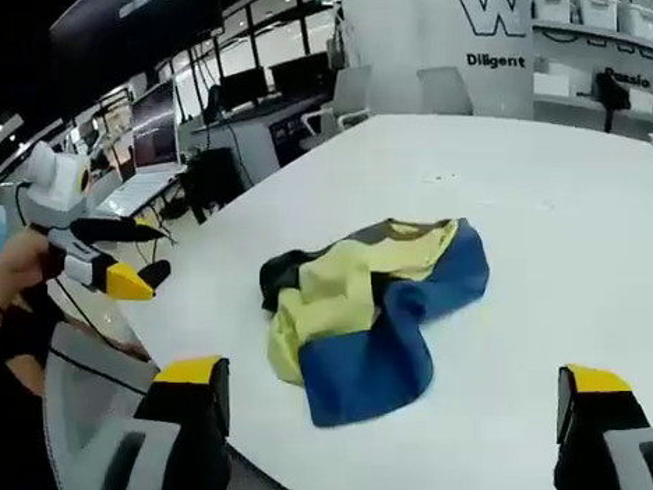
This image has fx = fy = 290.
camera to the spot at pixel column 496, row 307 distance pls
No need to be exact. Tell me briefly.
Somewhere near 12 inches.

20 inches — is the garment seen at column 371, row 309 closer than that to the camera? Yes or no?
Yes

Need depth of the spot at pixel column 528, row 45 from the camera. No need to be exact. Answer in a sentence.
The spot at pixel column 528, row 45 sits about 50 inches away.

